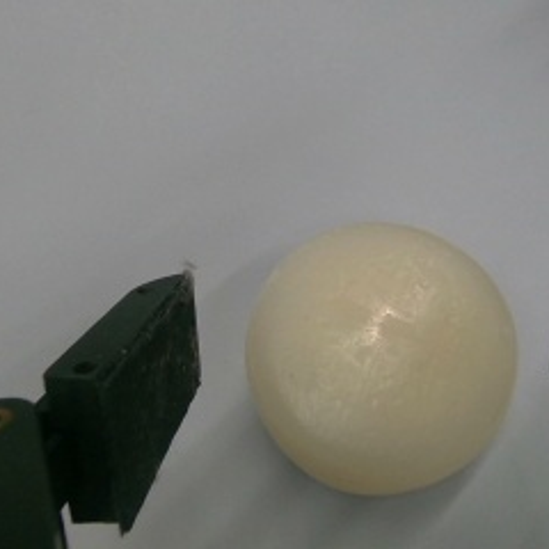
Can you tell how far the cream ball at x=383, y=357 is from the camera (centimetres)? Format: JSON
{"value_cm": 11.2}
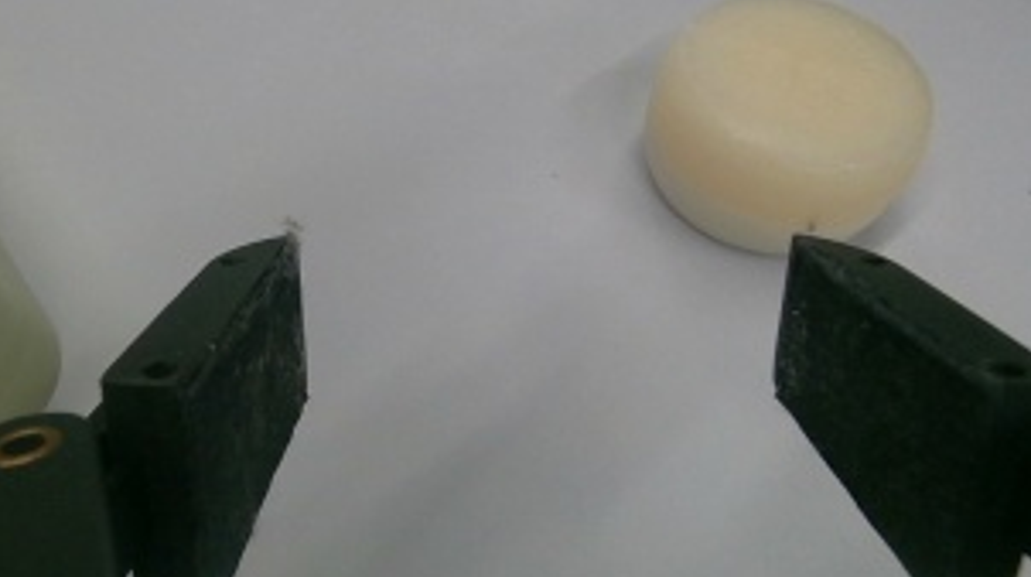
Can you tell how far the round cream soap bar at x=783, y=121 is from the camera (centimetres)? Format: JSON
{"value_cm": 16.9}
